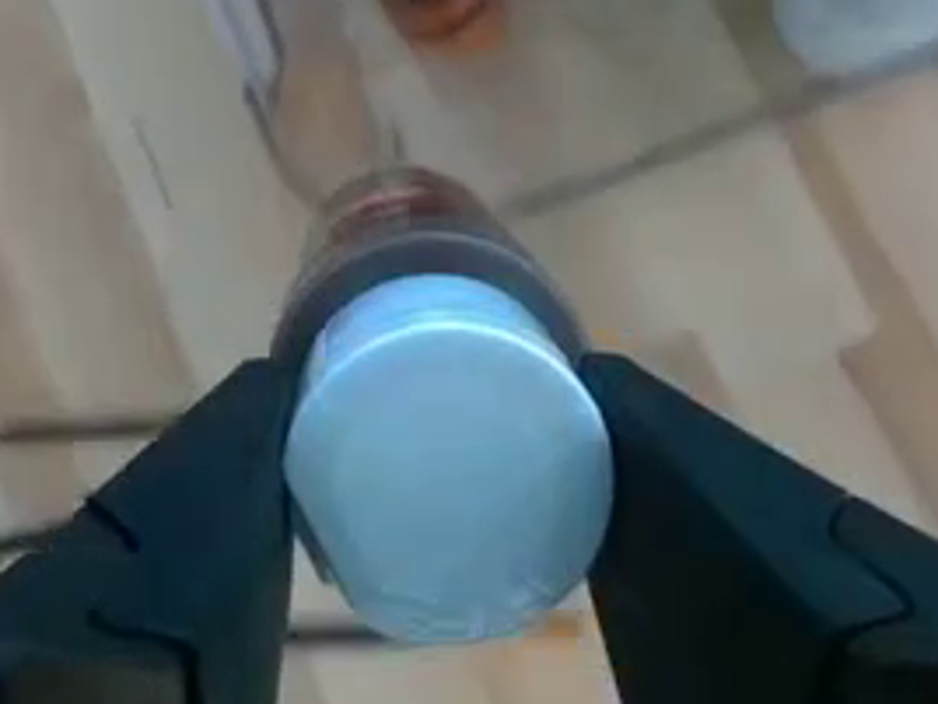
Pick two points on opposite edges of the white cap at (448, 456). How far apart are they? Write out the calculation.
True span: about 2.5 cm
Opposite edges: (313, 543), (576, 375)
Span in pixels = sqrt((576 - 313)^2 + (543 - 375)^2) = 312 px
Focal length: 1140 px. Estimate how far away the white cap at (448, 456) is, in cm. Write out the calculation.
Distance = focal length * true span / span in pixels = 1140 * 2.5 / 312 = 9.1 cm
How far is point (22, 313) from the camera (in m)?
0.349
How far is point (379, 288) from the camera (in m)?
0.106
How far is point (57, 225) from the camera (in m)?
0.350
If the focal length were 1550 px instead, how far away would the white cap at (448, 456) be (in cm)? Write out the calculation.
Distance = focal length * true span / span in pixels = 1550 * 2.5 / 312 = 12.4 cm
